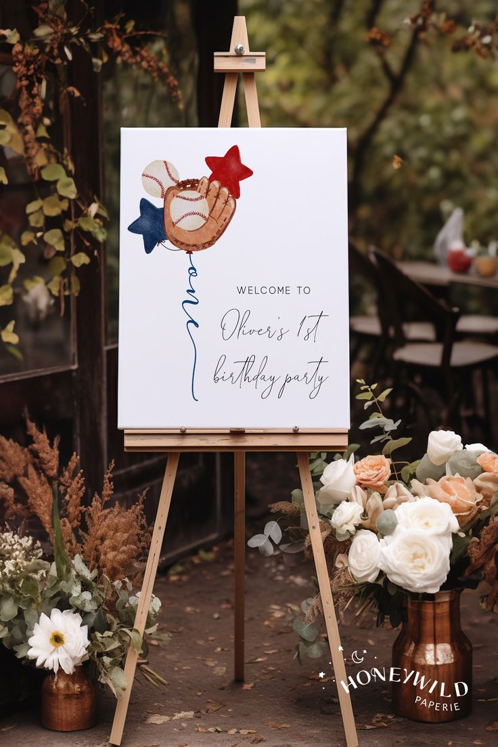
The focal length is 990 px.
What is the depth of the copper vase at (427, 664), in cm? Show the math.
Opposite edges: (439, 592), (438, 723)
Physical size: about 34.7 cm
Size in pixels = sqrt((439 - 438)^2 + (723 - 592)^2) = 131 px
Distance from the camera = focal length * physical size / size in pixels = 990 * 34.7 / 131 = 262.2 cm
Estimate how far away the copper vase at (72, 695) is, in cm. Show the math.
Opposite edges: (78, 666), (78, 731)
Physical size: about 16.9 cm
Size in pixels = 731 - 666 = 65 px
Distance from the camera = focal length * physical size / size in pixels = 990 * 16.9 / 65 = 257.4 cm
